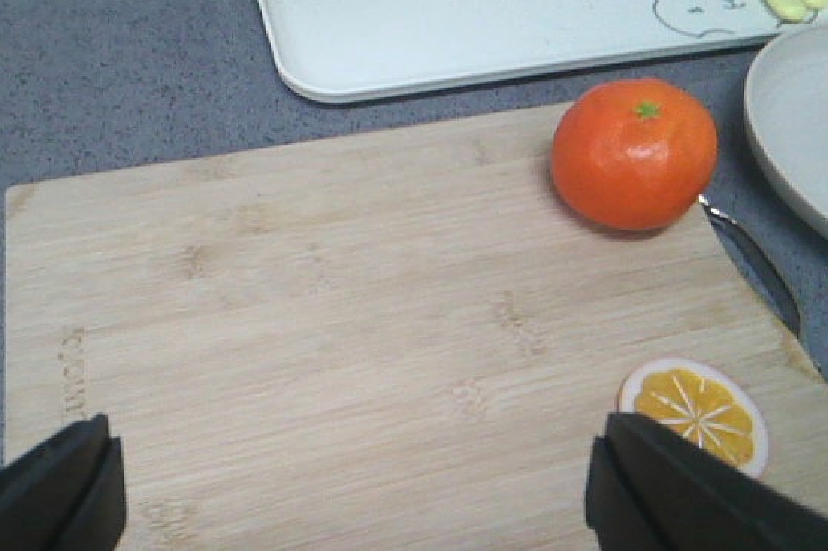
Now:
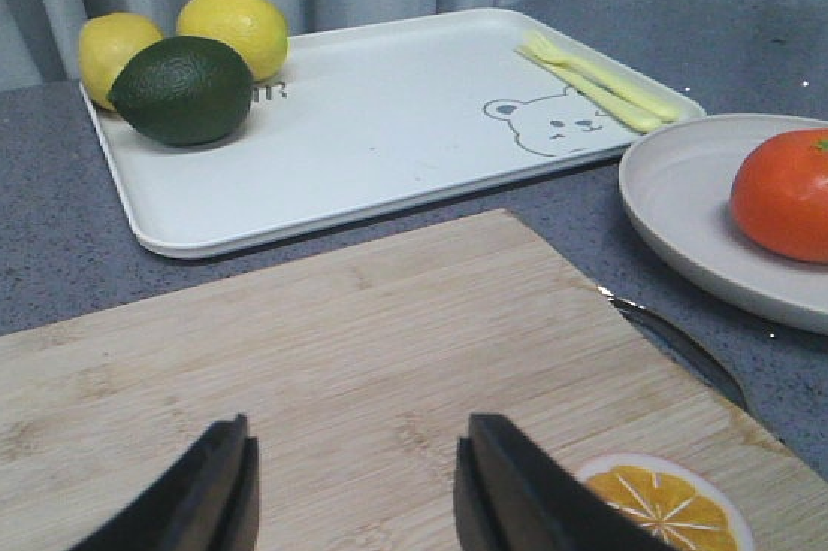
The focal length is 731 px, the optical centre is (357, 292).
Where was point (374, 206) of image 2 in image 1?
[502, 72]
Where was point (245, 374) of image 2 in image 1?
[375, 232]
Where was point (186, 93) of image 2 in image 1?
out of view
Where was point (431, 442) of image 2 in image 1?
[523, 321]
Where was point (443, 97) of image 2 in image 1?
out of view
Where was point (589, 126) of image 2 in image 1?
[731, 2]
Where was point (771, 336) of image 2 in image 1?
out of view
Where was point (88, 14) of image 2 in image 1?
out of view
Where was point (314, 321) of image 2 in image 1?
[436, 191]
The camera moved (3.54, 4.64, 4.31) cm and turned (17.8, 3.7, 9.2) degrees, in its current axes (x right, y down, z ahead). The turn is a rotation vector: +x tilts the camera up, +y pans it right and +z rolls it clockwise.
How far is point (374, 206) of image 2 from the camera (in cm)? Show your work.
Same point in image 1: (502, 72)
Lens distortion: small
Without the rotation = (502, 72) rotated by (-17.8, -3.7, -9.2) degrees = (431, 290)
Disparity in y = 290 - 206 = 84 px
Pixels from centre = 290 - 292 = -2 px
Depth = (focal length * move down - pixels from centre * move ahead) / disparity = (731 * 4.64 - (-2) * 4.31) / 84 = (3391.84 - (-8.62)) / 84 = 3400.46 / 84 = 40.5 cm
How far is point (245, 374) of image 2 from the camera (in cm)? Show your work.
Same point in image 1: (375, 232)
Lens distortion: small
Without the rotation = (375, 232) rotated by (-17.8, -3.7, -9.2) degrees = (336, 463)
Disparity in x = 336 - 245 = 91 px
Pixels from centre = 336 - 357 = -21 px
Depth = (focal length * move right - pixels from centre * move ahead) / disparity = (731 * 3.54 - (-21) * 4.31) / 91 = (2587.74 - (-90.51)) / 91 = 2678.25 / 91 = 29.4 cm
